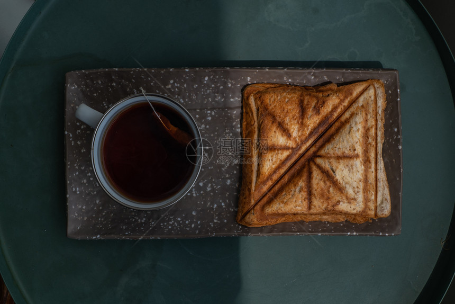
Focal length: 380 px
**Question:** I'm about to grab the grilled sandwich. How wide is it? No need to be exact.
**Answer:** Looks like 129 mm.

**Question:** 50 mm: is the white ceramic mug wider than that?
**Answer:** yep

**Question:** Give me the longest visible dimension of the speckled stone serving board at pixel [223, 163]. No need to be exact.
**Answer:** Approximately 290 mm.

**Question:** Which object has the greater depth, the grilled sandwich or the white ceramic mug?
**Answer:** The grilled sandwich is further.

